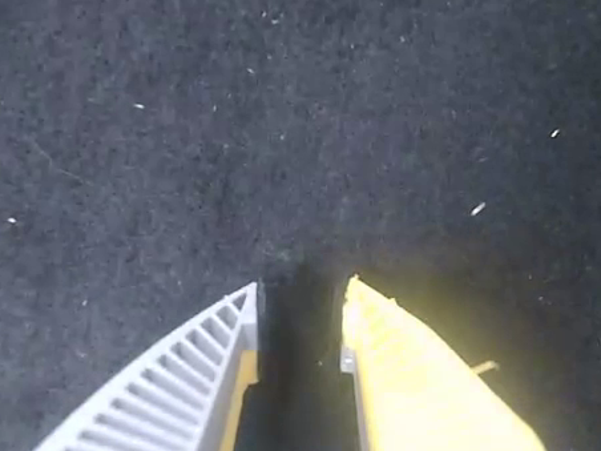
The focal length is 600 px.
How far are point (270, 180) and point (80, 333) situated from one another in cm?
5.1

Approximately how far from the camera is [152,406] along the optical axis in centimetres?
9.0

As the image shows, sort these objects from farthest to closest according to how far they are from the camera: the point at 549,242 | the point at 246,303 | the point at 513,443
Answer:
the point at 549,242 > the point at 246,303 > the point at 513,443

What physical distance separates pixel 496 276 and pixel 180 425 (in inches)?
3.10

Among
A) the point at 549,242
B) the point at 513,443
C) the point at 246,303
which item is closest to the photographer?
the point at 513,443

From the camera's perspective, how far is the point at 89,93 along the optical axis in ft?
0.431

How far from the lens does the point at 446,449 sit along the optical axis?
0.267 ft

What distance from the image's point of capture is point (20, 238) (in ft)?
0.429

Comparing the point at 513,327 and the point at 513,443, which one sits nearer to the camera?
the point at 513,443

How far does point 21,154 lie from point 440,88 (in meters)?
0.092

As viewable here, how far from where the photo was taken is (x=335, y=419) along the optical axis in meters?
0.131

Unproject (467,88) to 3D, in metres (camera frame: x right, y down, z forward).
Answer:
(0.038, -0.031, 0.135)

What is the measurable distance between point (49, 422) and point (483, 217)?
4.05 inches

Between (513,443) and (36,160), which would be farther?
(36,160)

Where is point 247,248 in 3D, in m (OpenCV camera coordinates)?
(-0.011, 0.005, 0.133)

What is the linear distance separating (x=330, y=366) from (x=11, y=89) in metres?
0.090

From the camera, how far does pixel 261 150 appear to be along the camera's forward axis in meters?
0.133

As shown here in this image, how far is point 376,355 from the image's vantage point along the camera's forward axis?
103 millimetres

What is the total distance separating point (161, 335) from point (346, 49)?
74mm

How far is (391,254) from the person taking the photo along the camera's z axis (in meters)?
0.133

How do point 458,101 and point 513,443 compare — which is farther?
point 458,101

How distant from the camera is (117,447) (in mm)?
83

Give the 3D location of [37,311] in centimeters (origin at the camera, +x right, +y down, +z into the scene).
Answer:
(-5.5, 1.8, 13.0)
